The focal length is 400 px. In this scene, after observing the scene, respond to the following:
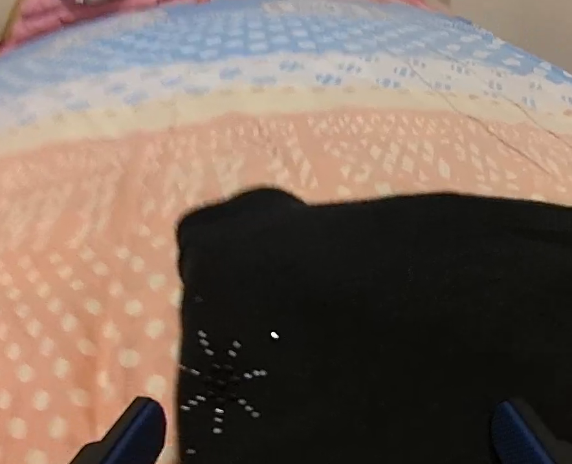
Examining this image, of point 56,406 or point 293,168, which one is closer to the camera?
point 56,406

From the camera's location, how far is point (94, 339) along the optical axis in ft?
0.575

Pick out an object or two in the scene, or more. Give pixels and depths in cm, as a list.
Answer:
- black pants (402, 396): 11.0 cm
- bed cover (13, 298): 19.8 cm

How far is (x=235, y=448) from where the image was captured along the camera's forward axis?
105 millimetres

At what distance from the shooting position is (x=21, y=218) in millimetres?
259

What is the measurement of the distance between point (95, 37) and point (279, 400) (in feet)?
3.138

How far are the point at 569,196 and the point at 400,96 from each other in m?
0.218

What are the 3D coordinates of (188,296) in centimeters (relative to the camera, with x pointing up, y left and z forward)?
(-2.3, 3.7, 14.6)

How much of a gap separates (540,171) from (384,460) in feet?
0.891

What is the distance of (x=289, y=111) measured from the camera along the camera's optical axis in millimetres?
356

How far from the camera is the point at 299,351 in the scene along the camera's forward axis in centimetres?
12.5

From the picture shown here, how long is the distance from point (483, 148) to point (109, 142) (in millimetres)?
326

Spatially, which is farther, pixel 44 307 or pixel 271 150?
pixel 271 150

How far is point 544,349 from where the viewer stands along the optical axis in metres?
0.114

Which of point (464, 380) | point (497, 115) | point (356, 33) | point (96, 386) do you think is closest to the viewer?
point (464, 380)

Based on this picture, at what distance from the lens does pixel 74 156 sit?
322 mm

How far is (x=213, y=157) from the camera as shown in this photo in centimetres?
29.4

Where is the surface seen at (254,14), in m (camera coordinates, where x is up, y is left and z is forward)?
(0.496, 0.081, 0.805)
